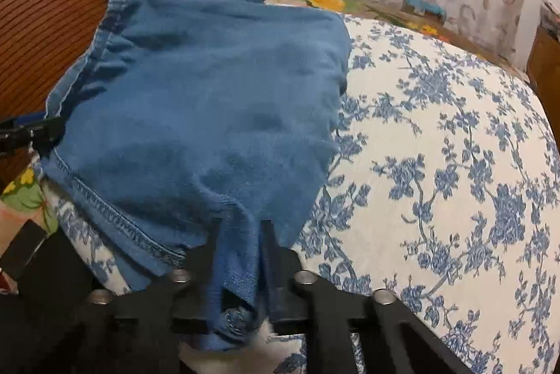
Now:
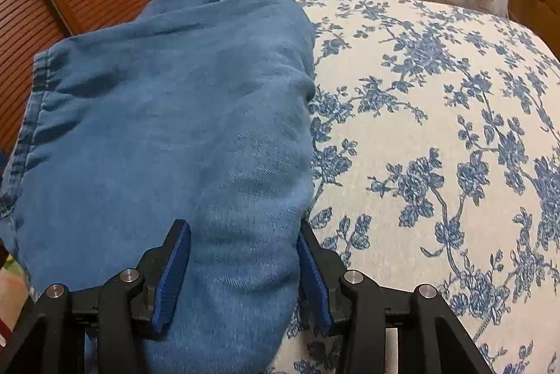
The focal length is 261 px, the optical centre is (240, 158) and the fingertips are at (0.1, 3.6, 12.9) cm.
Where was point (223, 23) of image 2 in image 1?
[285, 23]
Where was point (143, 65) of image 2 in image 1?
[209, 36]
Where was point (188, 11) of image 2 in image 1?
[257, 5]
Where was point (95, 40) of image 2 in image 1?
[169, 2]
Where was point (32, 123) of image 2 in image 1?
[96, 58]
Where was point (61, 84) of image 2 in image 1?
[125, 31]
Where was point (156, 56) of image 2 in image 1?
[222, 32]
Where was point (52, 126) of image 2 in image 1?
[113, 66]
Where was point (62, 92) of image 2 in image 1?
[126, 38]
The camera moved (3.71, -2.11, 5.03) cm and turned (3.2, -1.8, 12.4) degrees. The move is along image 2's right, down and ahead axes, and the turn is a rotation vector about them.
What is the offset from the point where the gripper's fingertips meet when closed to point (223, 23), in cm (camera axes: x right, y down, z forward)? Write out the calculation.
Match in image 1: (285, 23)
Lens distortion: too large to triangulate
Depth: about 18.5 cm
Right of the camera: about -1.3 cm
Down from the camera: about -10.6 cm
From the fingertips = (right, down, depth) - fingertips = (-1.3, -10.6, 18.5) - (0.1, 3.6, 12.9) = (-1.4, -14.2, 5.6) cm
Between the fingers? no
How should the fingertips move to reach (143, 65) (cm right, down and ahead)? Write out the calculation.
Match in image 1: (209, 36)
Lens distortion: too large to triangulate
Depth: about 21.1 cm
Right of the camera: about -8.6 cm
Down from the camera: about -8.3 cm
From the fingertips = (right, down, depth) - fingertips = (-8.6, -8.3, 21.1) - (0.1, 3.6, 12.9) = (-8.7, -11.9, 8.2) cm
Between the fingers? no
